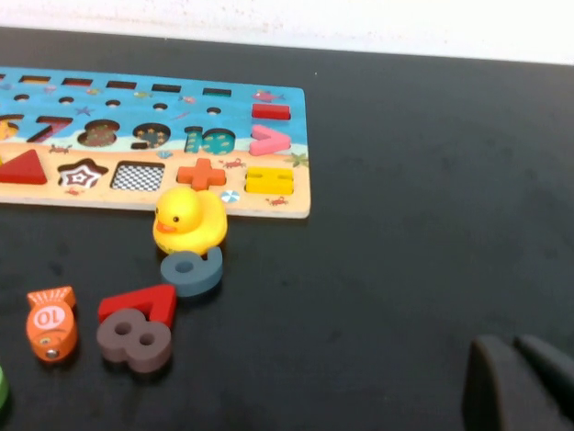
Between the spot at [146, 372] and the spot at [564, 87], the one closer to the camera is the spot at [146, 372].
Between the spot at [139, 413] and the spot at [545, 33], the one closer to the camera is the spot at [139, 413].
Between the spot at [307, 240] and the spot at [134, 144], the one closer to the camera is the spot at [307, 240].
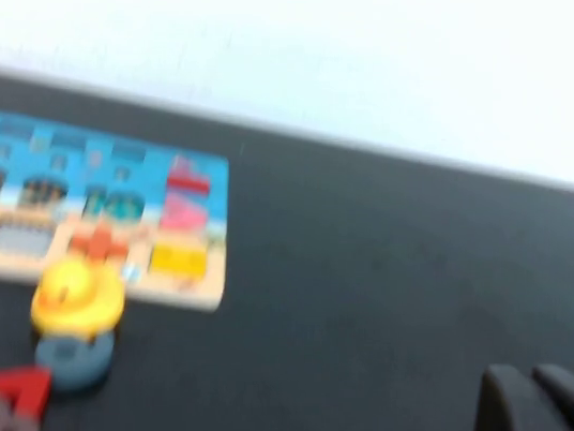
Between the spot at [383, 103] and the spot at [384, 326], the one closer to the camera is the spot at [384, 326].
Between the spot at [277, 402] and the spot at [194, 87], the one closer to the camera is the spot at [277, 402].
